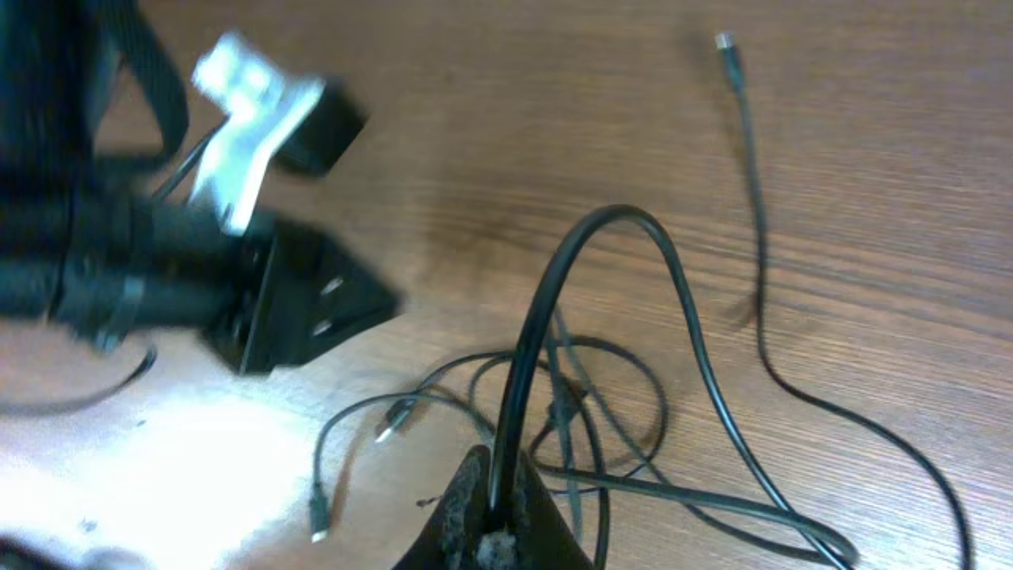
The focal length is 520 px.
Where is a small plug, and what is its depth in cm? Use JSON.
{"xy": [725, 40], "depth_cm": 28.7}
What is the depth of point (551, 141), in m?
0.314
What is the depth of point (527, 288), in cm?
31.2
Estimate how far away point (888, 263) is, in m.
0.256
